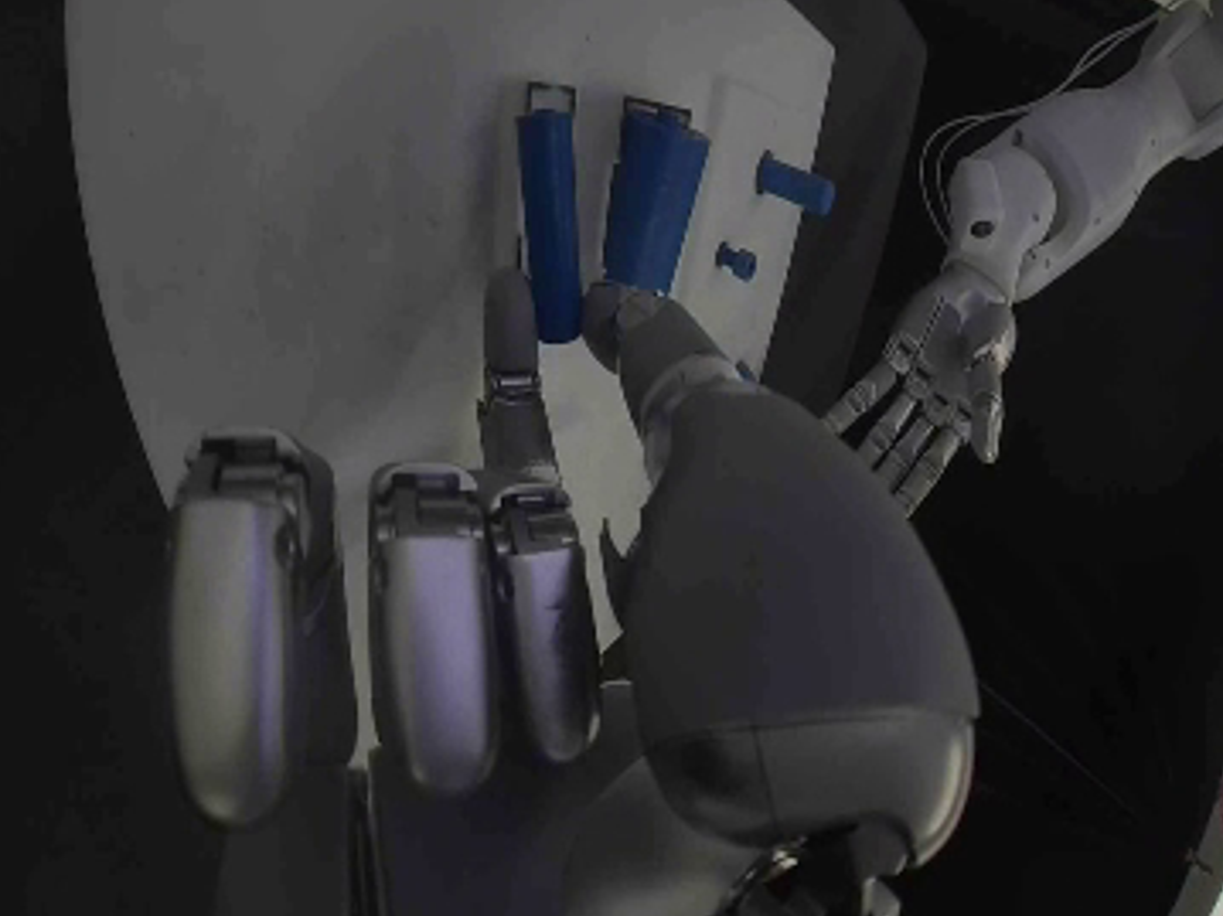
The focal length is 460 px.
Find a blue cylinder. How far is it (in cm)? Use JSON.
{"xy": [662, 161], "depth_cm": 13.9}
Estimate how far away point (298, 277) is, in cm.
10.2
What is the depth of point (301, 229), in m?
0.099
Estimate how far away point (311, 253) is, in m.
0.103
